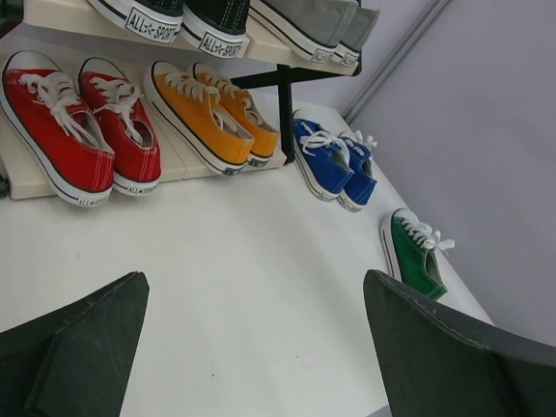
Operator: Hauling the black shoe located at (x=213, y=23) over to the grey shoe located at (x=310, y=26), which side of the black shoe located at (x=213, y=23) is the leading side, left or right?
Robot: right
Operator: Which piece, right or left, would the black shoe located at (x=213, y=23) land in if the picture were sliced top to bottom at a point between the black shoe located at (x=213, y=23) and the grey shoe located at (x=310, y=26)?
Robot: left
